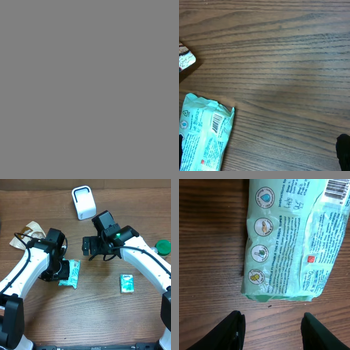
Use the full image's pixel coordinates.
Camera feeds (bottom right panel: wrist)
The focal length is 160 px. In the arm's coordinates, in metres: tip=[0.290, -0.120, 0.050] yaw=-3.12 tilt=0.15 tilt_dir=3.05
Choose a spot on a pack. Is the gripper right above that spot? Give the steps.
Pack: at (293, 241)
Spot straight below the gripper: (265, 289)
Gap right in the picture ≈ 0.022 m
Gap up in the picture ≈ 0.038 m
Picture right, in the arm's axes = (cos(yaw), sin(yaw)) = (cos(-3.12), sin(-3.12)) = (-1.000, -0.022)
Picture up, in the arm's axes = (-sin(yaw), cos(yaw)) = (0.022, -1.000)
Move = gap right * picture right + gap up * picture up = 0.022 * (-1.000, -0.022) + 0.038 * (0.022, -1.000) = (-0.021, -0.038) m
New position = tip + move = (0.290, -0.120) + (-0.021, -0.038) = (0.269, -0.158) m
Length of the move = sqrt((-0.021)^2 + (-0.038)^2) = 0.043 m
Lined up (within 0.02 m)? 0.043 >= 0.02, so no
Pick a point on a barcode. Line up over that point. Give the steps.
Barcode: at (341, 185)
Spot straight below the gripper: (265, 289)
Gap right in the picture ≈ 0.053 m
Gap up in the picture ≈ 0.075 m
Picture right, in the arm's axes = (cos(yaw), sin(yaw)) = (cos(-3.12), sin(-3.12)) = (-1.000, -0.022)
Picture up, in the arm's axes = (-sin(yaw), cos(yaw)) = (0.022, -1.000)
Move = gap right * picture right + gap up * picture up = 0.053 * (-1.000, -0.022) + 0.075 * (0.022, -1.000) = (-0.051, -0.076) m
New position = tip + move = (0.290, -0.120) + (-0.051, -0.076) = (0.239, -0.196) m
Length of the move = sqrt((-0.051)^2 + (-0.076)^2) = 0.092 m
Lined up already (within 0.02 m)? 0.092 >= 0.02, so no
